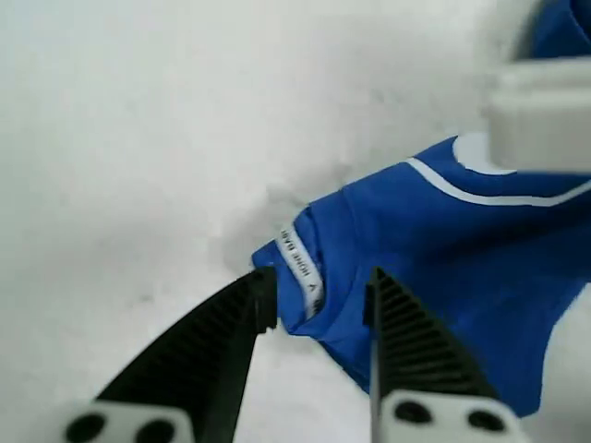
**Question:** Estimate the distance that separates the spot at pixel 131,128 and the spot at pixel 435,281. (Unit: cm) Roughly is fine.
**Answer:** 19

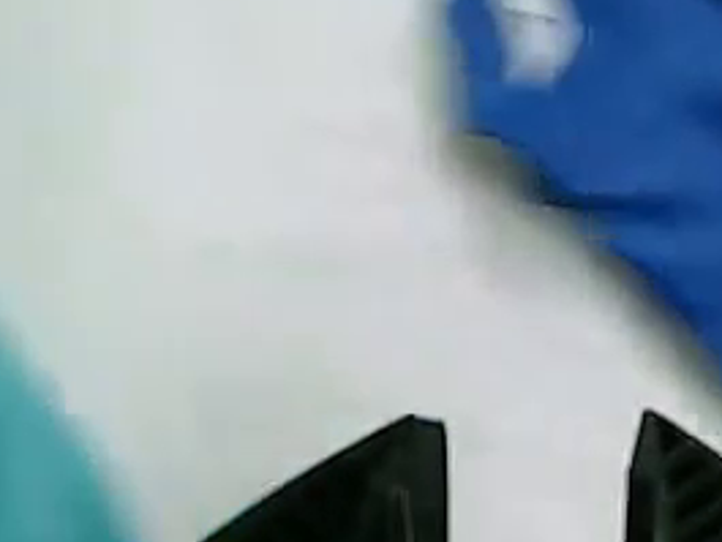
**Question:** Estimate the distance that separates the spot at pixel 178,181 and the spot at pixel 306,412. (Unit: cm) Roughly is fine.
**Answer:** 7

